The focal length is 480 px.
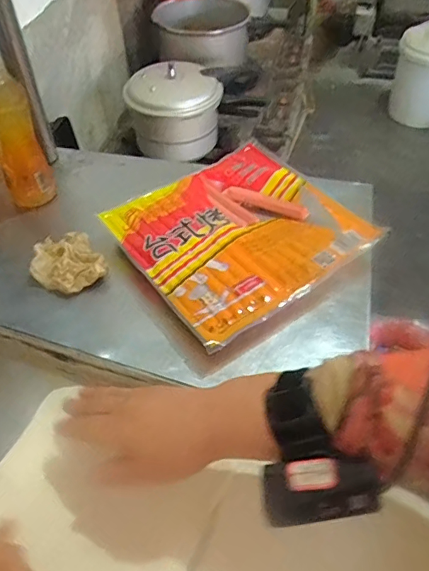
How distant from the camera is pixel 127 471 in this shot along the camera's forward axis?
0.352m

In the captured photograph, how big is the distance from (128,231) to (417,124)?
2200 mm

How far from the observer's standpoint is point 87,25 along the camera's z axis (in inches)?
55.51

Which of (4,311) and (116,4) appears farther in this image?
(116,4)

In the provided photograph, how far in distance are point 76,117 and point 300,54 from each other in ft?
3.609

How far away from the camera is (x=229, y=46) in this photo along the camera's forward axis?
5.498 feet

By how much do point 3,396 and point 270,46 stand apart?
5.972ft

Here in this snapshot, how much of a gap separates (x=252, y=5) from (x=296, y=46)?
0.293m

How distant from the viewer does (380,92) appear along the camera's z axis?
2.352 metres

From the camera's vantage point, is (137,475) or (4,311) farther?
(4,311)

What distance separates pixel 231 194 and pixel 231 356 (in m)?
0.266

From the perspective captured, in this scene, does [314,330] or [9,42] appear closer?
[314,330]

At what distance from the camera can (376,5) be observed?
7.358 ft

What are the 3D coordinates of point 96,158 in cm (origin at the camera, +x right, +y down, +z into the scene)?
(-19.5, -21.0, 79.5)

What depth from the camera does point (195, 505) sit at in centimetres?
40.7

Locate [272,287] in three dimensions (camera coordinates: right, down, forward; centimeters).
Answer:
(7.0, 0.2, 58.2)

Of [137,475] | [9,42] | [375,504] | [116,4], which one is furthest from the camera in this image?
[116,4]

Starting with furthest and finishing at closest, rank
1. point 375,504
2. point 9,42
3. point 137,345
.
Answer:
point 9,42 → point 137,345 → point 375,504

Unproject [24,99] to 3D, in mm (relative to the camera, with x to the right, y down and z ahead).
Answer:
(-260, -254, 653)

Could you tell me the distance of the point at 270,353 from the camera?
566 mm

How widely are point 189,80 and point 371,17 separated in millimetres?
1517

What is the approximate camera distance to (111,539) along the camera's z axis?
397 millimetres

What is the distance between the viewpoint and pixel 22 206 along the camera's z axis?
2.419 ft
